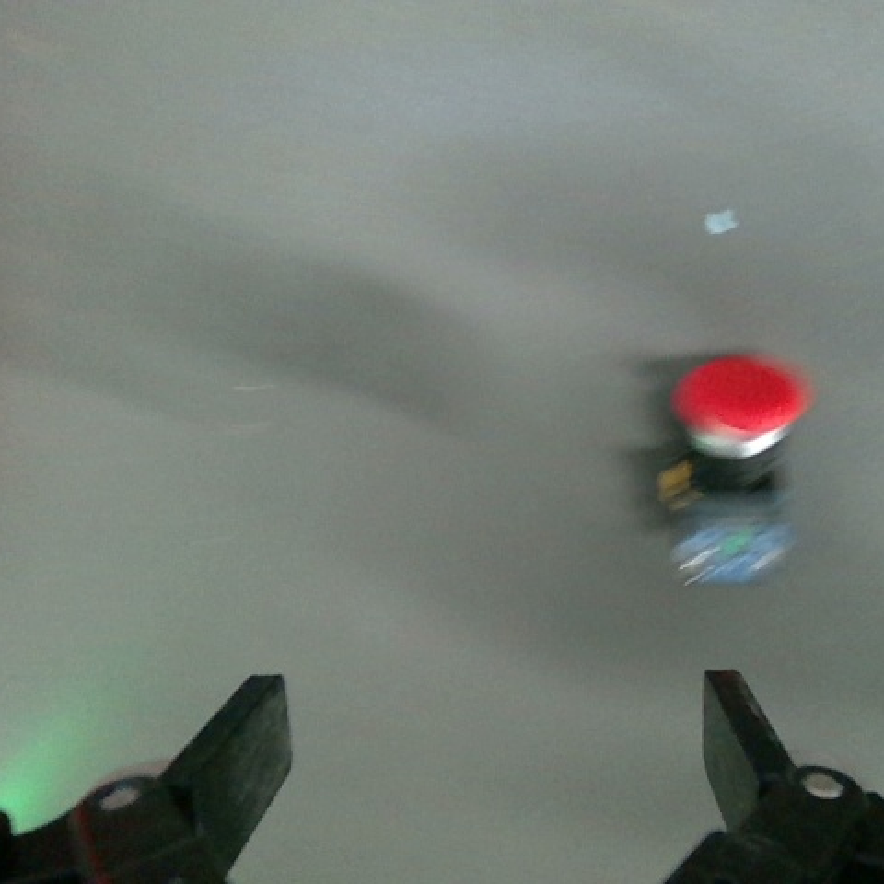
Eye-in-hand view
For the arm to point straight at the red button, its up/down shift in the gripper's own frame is 0.07 metres up.
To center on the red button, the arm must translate right.
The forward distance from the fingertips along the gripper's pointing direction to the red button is 0.07 metres.
